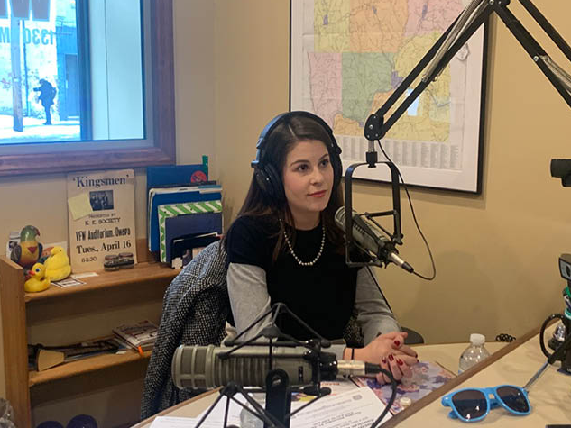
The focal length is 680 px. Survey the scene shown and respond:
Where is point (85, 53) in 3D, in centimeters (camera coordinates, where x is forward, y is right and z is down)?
(284, -82, -66)

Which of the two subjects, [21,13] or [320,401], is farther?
[21,13]

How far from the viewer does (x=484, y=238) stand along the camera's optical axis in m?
2.14

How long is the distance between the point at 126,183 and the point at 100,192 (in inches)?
4.5

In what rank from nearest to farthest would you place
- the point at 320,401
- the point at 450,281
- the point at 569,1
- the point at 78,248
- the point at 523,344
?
the point at 320,401
the point at 523,344
the point at 569,1
the point at 450,281
the point at 78,248

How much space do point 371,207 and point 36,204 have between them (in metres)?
1.26

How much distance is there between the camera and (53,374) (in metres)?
2.44

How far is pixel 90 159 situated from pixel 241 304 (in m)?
1.30

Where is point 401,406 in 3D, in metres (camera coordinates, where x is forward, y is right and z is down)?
(1.29, 0.22, 0.37)

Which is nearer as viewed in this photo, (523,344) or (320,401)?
(320,401)

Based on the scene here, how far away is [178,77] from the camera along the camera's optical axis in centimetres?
295

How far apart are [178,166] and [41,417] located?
1134 mm

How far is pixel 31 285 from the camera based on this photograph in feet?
7.91

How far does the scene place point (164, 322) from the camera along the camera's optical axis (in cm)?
187

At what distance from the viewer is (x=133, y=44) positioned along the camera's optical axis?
114 inches

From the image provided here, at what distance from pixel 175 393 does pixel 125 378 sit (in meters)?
1.08

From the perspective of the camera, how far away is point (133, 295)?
2879 mm

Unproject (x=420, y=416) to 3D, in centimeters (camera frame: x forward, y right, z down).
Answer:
(115, 23, 35)

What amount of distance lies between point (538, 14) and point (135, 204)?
198 centimetres

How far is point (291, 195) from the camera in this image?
173cm

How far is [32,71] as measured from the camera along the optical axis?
2.69 m

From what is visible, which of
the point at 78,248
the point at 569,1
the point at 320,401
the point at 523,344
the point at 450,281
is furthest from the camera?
the point at 78,248

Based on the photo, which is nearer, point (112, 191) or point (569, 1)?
point (569, 1)
